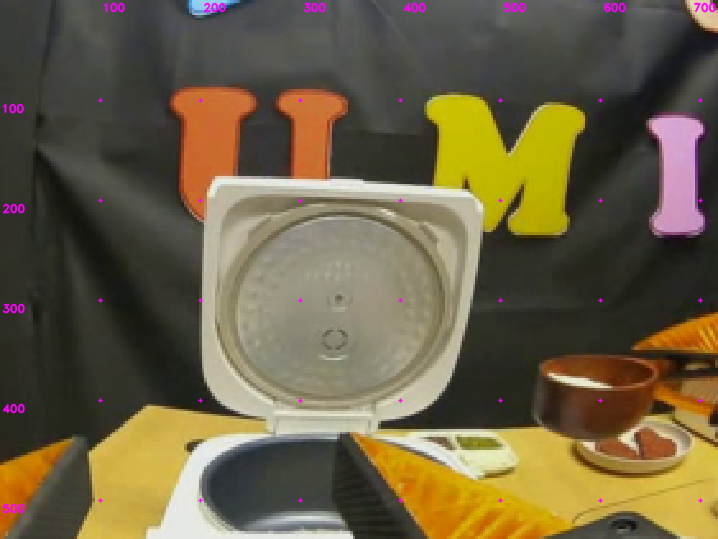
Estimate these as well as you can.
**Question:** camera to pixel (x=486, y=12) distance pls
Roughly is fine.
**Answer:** 917 millimetres.

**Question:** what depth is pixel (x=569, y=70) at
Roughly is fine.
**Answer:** 942 millimetres.

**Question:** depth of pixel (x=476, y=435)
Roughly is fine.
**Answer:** 794 millimetres.

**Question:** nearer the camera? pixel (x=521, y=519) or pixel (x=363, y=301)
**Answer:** Pixel (x=521, y=519).

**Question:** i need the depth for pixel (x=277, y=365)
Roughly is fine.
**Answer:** 459 millimetres.

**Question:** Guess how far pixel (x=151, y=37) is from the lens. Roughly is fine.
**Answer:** 868 millimetres.

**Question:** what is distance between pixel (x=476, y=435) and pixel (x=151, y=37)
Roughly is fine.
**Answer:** 992 millimetres.

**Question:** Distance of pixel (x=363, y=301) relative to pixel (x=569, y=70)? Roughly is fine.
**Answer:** 802 millimetres.

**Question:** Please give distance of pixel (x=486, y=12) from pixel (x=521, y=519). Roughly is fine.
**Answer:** 1050 millimetres.

